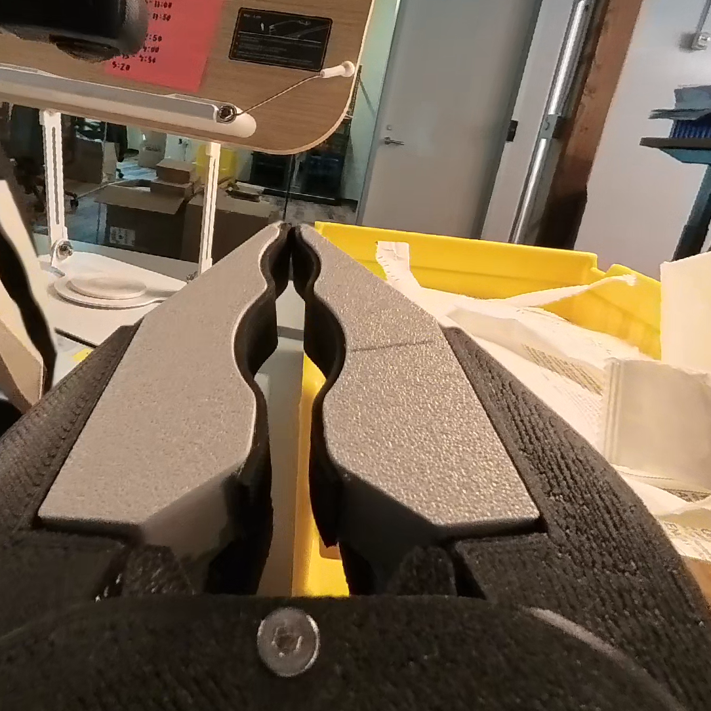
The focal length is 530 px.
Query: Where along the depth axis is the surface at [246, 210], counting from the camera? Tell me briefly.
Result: Maybe 9.2ft.
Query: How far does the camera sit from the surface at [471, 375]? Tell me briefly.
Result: The surface at [471, 375] sits about 0.3ft away.
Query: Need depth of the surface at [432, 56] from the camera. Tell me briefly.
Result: Roughly 11.9ft from the viewpoint.
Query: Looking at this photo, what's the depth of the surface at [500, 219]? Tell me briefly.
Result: Depth: 13.4ft.
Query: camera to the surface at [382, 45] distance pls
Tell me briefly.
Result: Roughly 14.8ft from the viewpoint.
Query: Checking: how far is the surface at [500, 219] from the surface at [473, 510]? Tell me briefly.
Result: Looks like 14.1ft.
